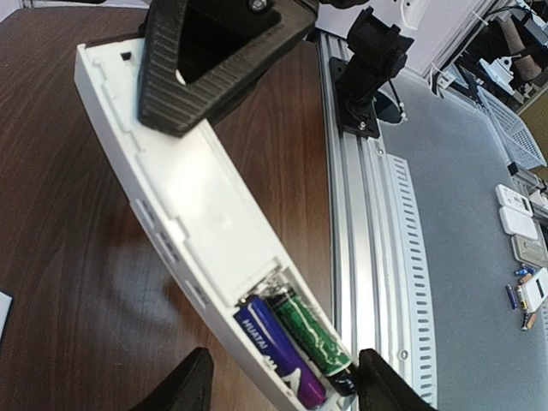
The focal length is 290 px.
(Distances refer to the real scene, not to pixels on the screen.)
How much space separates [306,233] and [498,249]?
1.193ft

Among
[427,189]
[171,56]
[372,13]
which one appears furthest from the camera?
[427,189]

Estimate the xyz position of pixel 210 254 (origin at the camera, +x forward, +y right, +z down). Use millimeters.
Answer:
(72, -18, 10)

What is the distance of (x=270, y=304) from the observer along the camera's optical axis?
0.084 metres

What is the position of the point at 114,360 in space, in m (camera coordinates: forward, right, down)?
(0.192, -0.140, 0.122)

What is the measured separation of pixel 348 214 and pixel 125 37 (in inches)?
11.68

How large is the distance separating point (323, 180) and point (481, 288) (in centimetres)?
28.8

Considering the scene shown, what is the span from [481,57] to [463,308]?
1167 mm

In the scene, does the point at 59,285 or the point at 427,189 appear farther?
the point at 427,189

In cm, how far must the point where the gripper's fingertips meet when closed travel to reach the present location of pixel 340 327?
19.3

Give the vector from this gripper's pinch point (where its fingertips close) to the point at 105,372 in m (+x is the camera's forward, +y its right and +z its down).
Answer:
(0.092, -0.147, 0.078)

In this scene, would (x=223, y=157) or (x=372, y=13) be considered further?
(x=372, y=13)

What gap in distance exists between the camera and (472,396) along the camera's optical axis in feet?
0.864

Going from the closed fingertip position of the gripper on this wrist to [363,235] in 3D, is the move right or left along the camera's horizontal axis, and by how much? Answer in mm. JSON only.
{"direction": "right", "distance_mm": 94}

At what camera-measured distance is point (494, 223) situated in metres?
0.427

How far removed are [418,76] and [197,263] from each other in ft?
2.362

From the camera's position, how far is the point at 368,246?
12.65 inches

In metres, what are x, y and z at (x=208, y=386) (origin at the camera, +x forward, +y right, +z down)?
(0.089, -0.026, 0.062)

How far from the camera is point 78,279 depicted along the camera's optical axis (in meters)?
0.211

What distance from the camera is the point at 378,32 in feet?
1.039

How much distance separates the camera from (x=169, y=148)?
0.073 m

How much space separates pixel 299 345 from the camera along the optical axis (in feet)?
0.277

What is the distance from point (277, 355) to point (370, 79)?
42.0 cm

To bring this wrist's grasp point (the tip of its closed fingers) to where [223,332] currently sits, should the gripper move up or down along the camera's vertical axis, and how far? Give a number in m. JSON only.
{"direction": "up", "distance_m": 0.019}

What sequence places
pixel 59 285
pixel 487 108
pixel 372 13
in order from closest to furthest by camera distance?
1. pixel 59 285
2. pixel 372 13
3. pixel 487 108

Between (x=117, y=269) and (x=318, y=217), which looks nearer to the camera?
(x=117, y=269)

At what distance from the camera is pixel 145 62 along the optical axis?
0.223ft
